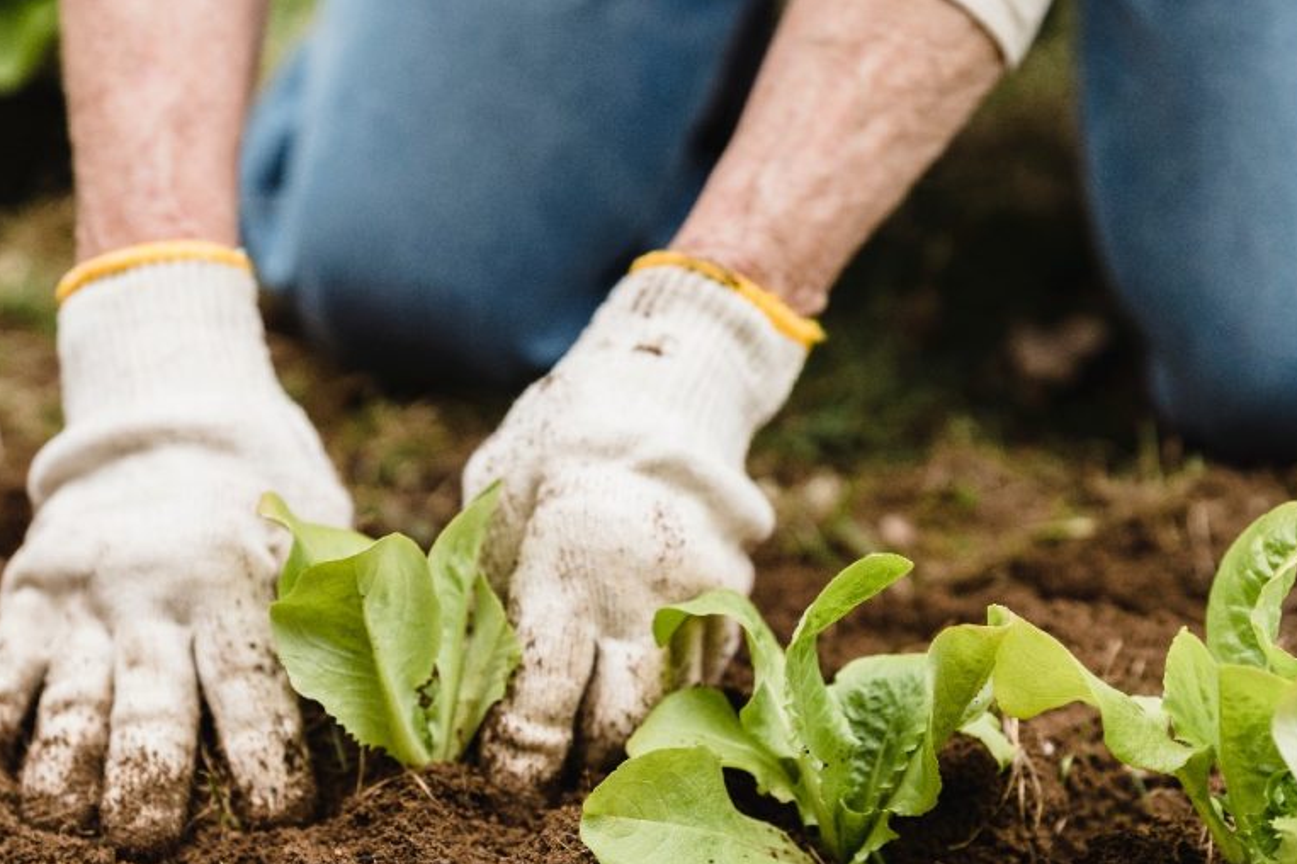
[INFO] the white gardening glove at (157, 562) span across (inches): 4.5
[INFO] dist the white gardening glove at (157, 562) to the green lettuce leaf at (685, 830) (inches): 8.3
